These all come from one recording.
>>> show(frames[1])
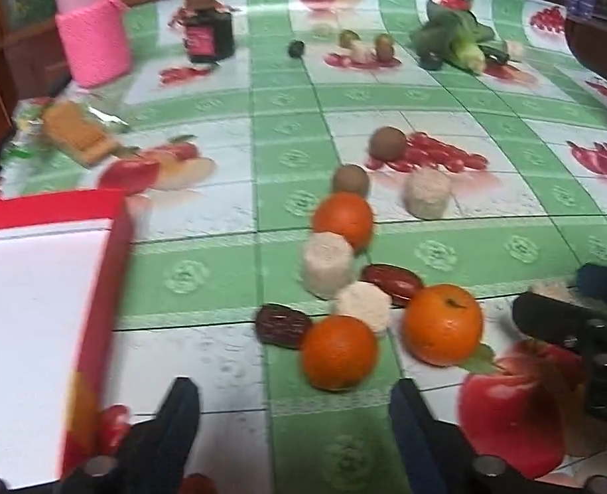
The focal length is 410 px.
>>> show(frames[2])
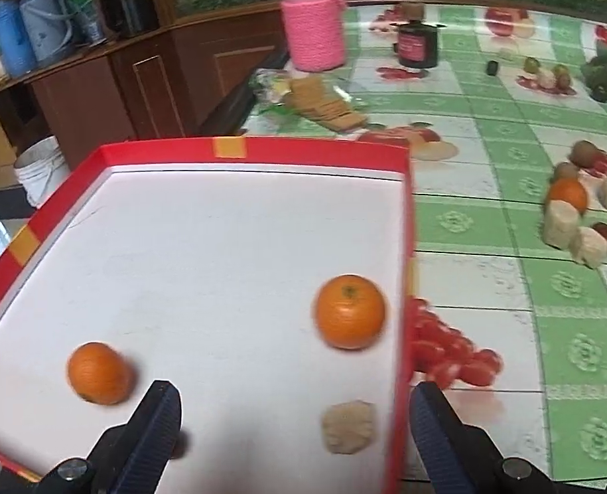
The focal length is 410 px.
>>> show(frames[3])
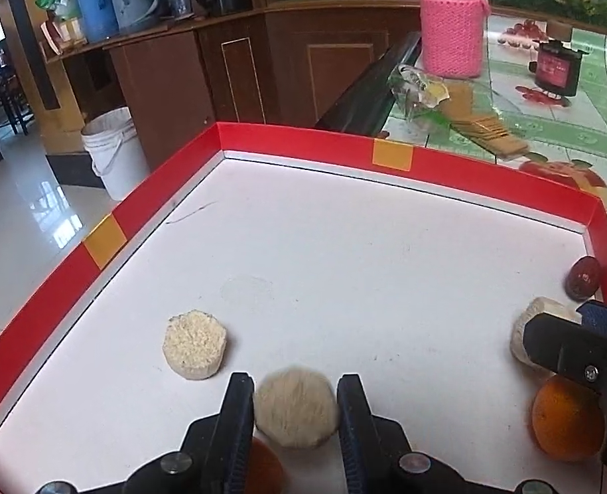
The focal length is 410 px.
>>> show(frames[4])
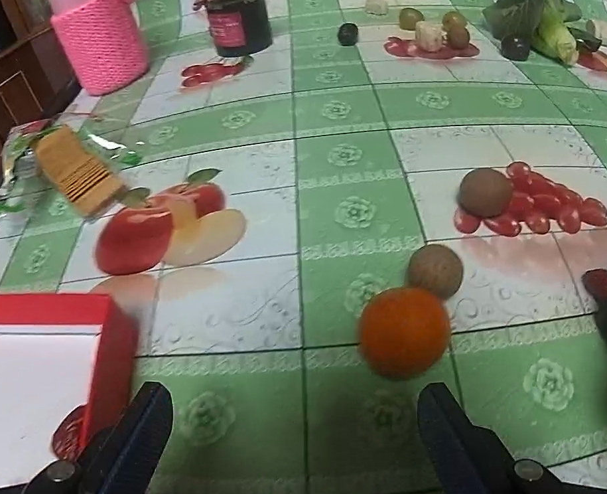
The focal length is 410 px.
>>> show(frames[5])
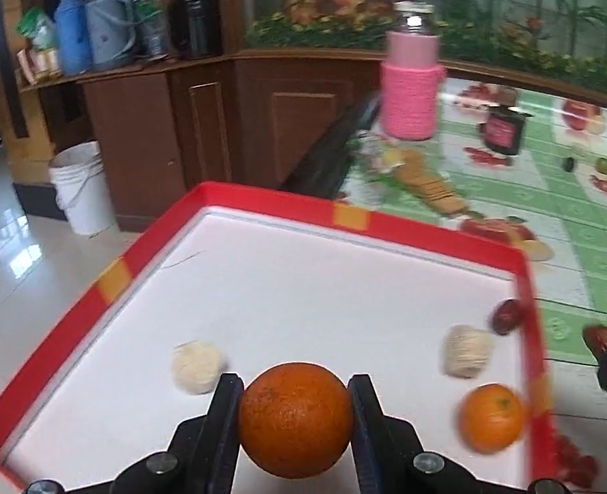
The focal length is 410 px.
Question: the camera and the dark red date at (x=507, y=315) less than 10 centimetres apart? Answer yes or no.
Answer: No.

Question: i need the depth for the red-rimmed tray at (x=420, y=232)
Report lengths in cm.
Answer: Close to 29.3 centimetres.

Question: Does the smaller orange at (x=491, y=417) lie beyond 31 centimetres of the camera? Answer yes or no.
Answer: No.

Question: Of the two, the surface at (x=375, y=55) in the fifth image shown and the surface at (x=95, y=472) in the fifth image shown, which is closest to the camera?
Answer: Looks like the surface at (x=95, y=472) in the fifth image shown.

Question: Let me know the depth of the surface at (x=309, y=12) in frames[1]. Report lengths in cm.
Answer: Maybe 53.0 centimetres.

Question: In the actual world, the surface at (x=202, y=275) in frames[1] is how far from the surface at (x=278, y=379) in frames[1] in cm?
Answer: Roughly 7.3 centimetres.

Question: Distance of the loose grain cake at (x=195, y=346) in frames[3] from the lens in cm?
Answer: It's 15.3 centimetres away.

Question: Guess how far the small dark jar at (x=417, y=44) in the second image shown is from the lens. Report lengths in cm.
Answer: Its depth is about 47.7 centimetres.

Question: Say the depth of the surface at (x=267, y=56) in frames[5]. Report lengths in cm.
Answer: That's 130.4 centimetres.

